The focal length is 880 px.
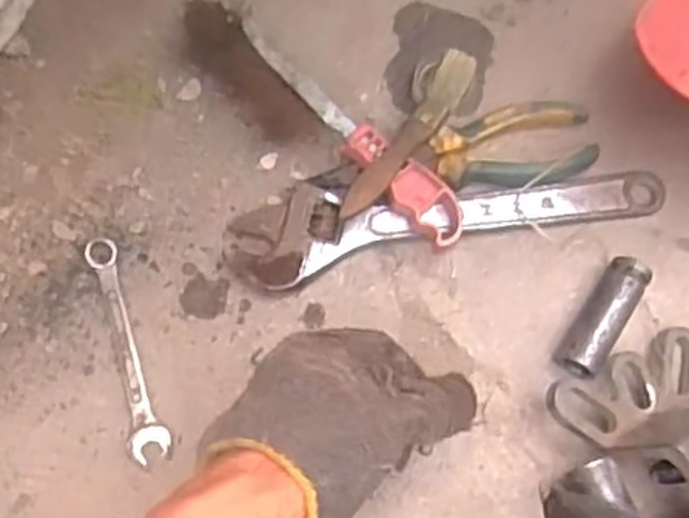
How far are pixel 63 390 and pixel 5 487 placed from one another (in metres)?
0.07

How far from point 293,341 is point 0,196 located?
26.0cm

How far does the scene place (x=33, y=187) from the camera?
1.885 feet

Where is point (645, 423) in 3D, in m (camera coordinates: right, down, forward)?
(0.180, 0.099, 0.530)

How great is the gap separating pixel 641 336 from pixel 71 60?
0.42 meters

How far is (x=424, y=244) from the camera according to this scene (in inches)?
22.95

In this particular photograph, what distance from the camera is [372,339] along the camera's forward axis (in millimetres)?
446

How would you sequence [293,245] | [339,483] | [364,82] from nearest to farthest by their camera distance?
[339,483] < [293,245] < [364,82]

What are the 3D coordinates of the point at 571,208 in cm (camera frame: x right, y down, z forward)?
(14.8, -3.1, 59.0)

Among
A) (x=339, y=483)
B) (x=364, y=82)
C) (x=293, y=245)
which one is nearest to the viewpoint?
(x=339, y=483)

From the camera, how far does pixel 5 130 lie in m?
0.58

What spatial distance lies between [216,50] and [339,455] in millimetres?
320

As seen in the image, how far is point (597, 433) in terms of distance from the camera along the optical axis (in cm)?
52.2

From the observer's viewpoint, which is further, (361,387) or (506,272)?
(506,272)

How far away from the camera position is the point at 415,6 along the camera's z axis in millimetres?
634

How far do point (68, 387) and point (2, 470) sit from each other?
6.4 centimetres

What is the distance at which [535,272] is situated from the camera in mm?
581

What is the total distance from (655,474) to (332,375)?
10.23 inches

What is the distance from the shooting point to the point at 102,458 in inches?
20.99

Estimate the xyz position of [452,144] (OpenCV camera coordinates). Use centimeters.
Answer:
(7.0, -7.3, 58.9)

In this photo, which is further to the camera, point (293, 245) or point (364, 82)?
point (364, 82)

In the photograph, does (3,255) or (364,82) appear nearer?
(3,255)

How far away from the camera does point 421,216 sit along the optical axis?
57.0cm
